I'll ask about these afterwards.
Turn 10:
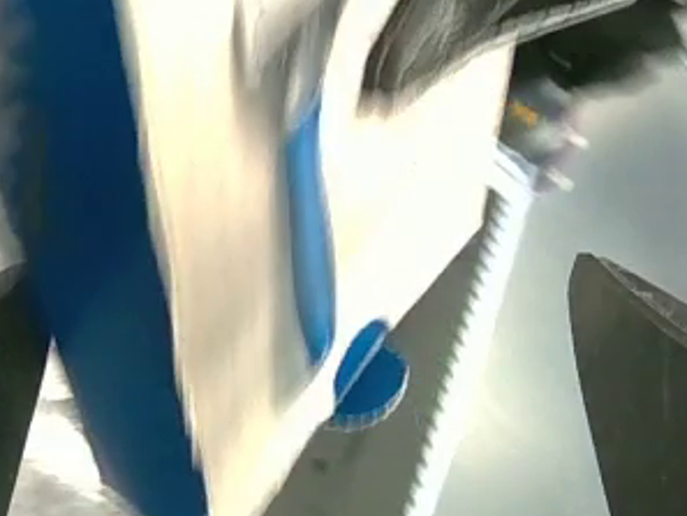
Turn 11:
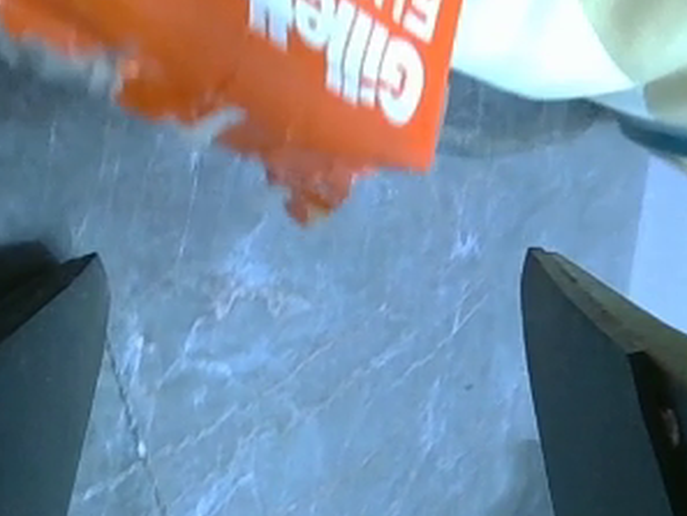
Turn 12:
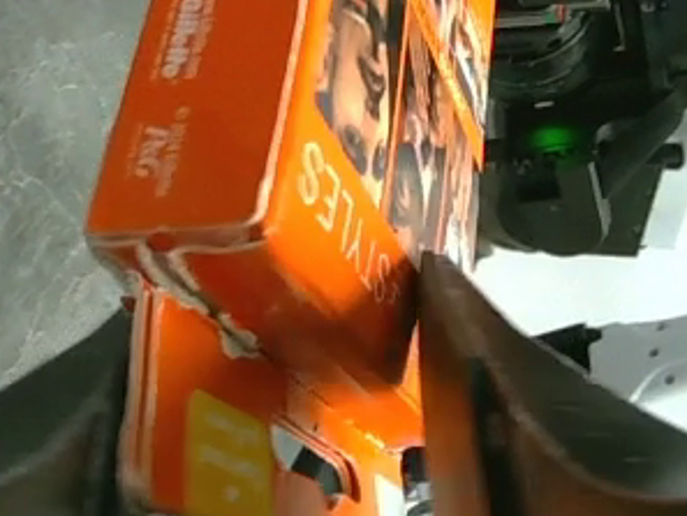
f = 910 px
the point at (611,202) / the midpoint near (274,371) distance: 27.7cm
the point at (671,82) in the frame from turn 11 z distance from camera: 25.3cm
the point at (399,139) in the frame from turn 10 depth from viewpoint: 17.9cm
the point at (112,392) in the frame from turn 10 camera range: 14.8cm
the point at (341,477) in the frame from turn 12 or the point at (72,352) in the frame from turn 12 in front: the point at (72,352) in the frame from turn 12
